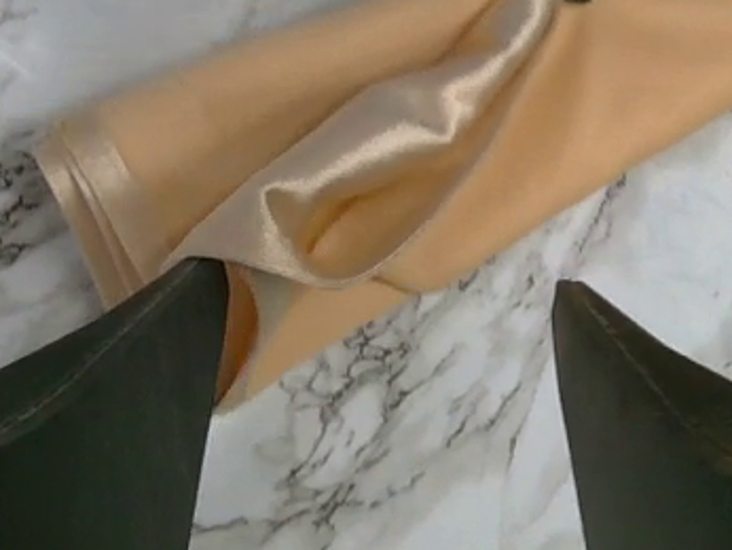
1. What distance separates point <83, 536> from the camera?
9.5 centimeters
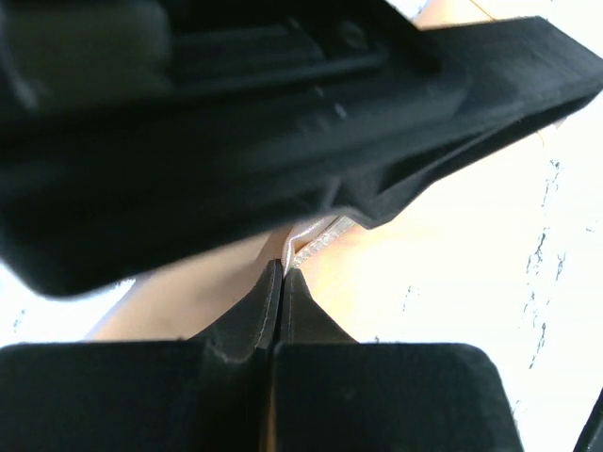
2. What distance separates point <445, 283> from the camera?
19.5 centimeters
